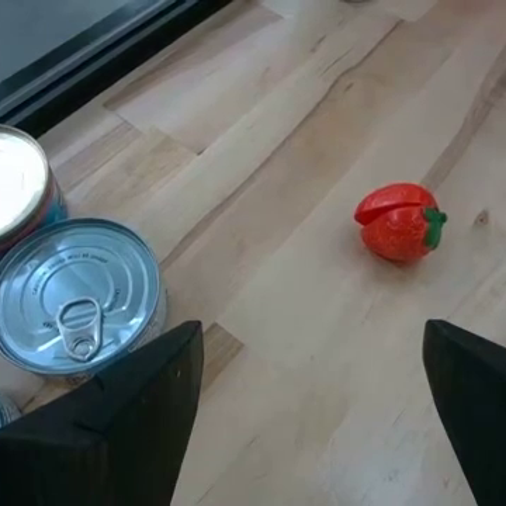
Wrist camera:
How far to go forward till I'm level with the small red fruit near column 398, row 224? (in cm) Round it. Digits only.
15
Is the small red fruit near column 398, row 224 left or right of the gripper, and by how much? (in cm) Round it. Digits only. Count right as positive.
+6
